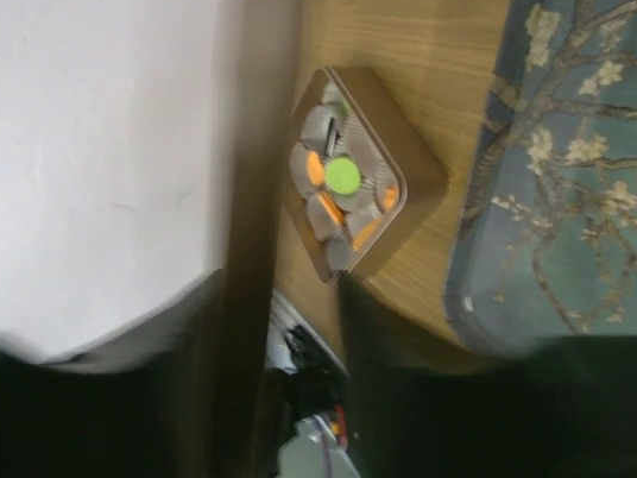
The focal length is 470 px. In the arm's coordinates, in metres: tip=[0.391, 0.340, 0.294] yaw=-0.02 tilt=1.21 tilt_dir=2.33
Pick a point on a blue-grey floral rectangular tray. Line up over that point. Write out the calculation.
Blue-grey floral rectangular tray: pixel (555, 258)
Where the gripper would land: right of the picture
Error right in the picture ≈ -0.065 m
Error up in the picture ≈ -0.060 m
Picture right, in the arm's axes = (cos(yaw), sin(yaw)) = (cos(-0.02), sin(-0.02)) = (1.000, -0.020)
Picture up, in the arm's axes = (-sin(yaw), cos(yaw)) = (0.020, 1.000)
Move = error right × picture right + error up × picture up = -0.065 × (1.000, -0.020) + (-0.060) × (0.020, 1.000) = (-0.066, -0.059) m
New position = tip + move = (0.391, 0.340) + (-0.066, -0.059) = (0.325, 0.281) m
Distance to move = √((-0.066)² + (-0.059)²) = 0.089 m
Lined up before moving (within 0.02 m)? 0.089 ≥ 0.02, so no
